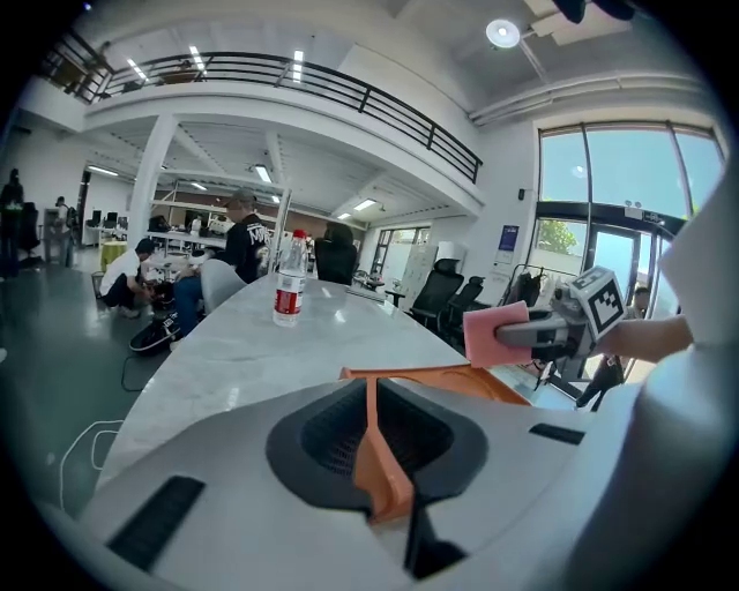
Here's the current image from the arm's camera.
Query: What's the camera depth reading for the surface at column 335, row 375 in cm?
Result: 28 centimeters or so.
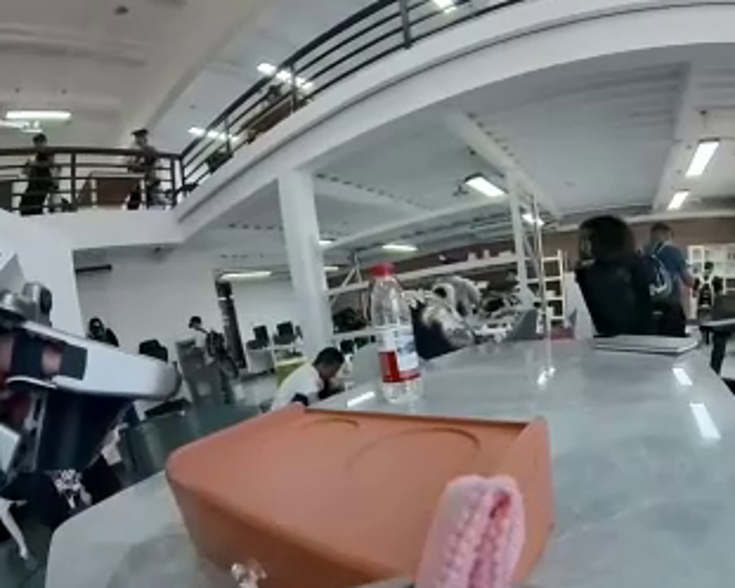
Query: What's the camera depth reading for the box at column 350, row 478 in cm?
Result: 18 centimeters or so.
